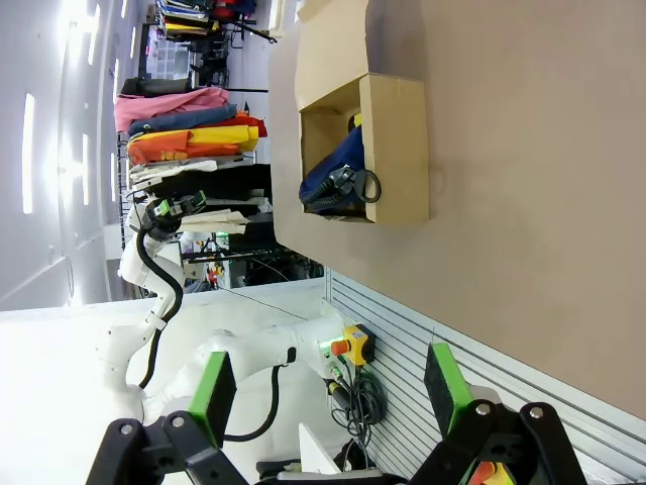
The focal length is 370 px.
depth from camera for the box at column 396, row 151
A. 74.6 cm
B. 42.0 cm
B
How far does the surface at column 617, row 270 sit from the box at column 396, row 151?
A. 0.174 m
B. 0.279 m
B
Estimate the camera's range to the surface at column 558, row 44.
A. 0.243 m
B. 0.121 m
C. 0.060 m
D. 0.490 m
A
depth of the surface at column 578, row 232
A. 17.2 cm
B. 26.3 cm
B
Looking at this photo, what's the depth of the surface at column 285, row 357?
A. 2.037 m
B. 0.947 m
B
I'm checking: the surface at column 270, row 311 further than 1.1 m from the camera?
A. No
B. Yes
B
